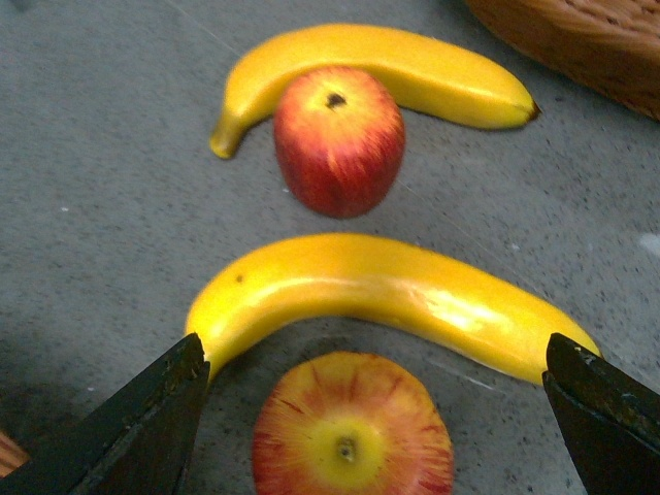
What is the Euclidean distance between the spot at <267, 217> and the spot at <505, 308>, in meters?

0.135 m

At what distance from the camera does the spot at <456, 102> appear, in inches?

9.5 in

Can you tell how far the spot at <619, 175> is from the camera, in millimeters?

241 mm

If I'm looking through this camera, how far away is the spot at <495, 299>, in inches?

6.9 in

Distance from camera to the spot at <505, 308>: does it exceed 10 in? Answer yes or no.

No

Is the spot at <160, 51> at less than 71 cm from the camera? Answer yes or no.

Yes

